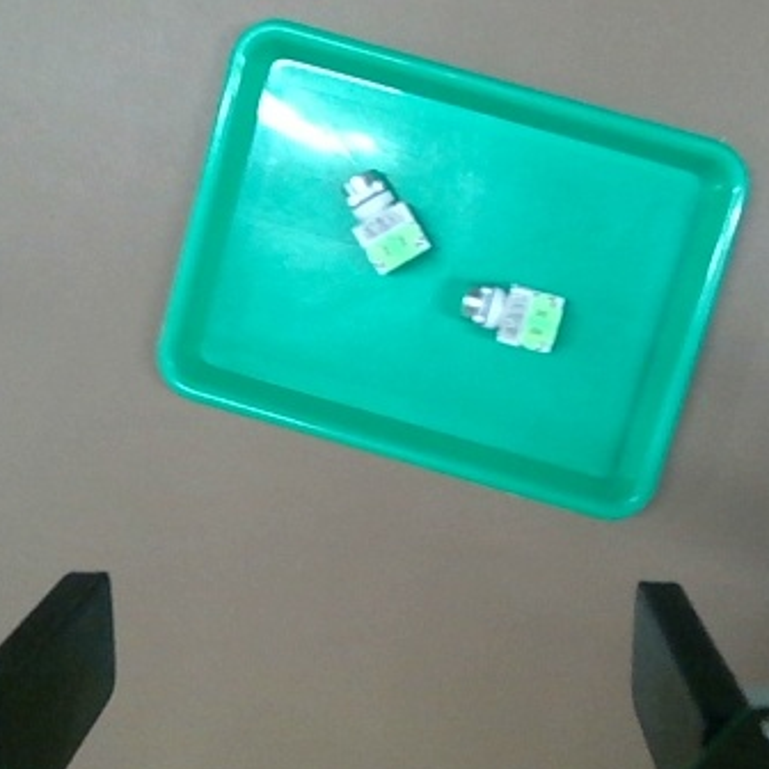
### I'm about to grab the tray @ (287, 335). How wide is it?
A: 160.5 cm
B: 73.7 cm
C: 33.8 cm
C: 33.8 cm

### How far into the scene is the tray @ (287, 335), counting from the camera?
A: 154.7 cm
B: 247.9 cm
C: 60.3 cm
D: 96.6 cm
C: 60.3 cm

